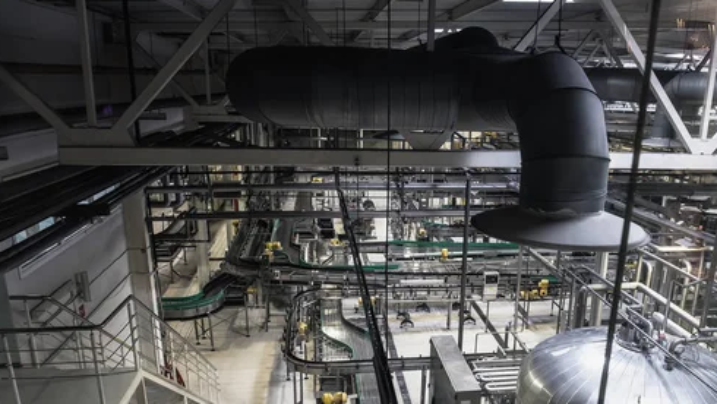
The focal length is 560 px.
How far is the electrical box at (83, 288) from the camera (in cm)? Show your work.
Edge pixels: (80, 271), (85, 302)
Real size ≈ 38.1 cm
Apparent size = sqrt((85 - 80)^2 + (302 - 271)^2) = 31 px
Distance = focal length * real size / apparent size = 560 * 38.1 / 31 = 688.3 cm
